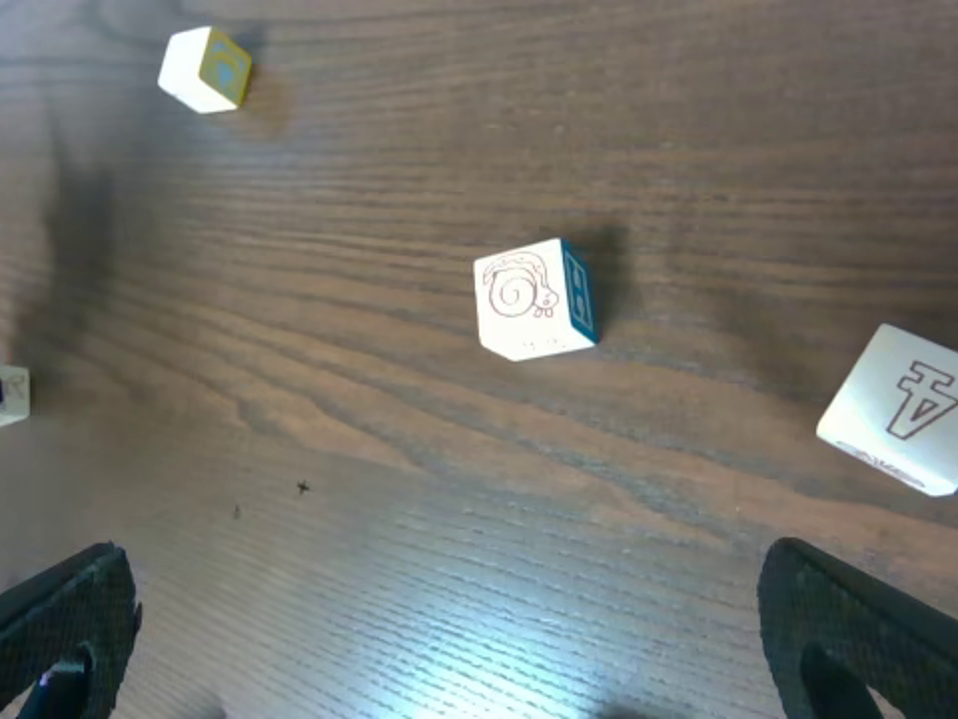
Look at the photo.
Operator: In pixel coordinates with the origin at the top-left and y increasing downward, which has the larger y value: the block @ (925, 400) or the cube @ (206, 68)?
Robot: the block
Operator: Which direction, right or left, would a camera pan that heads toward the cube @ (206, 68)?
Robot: left
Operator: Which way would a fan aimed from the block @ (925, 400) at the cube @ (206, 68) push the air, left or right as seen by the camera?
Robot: left
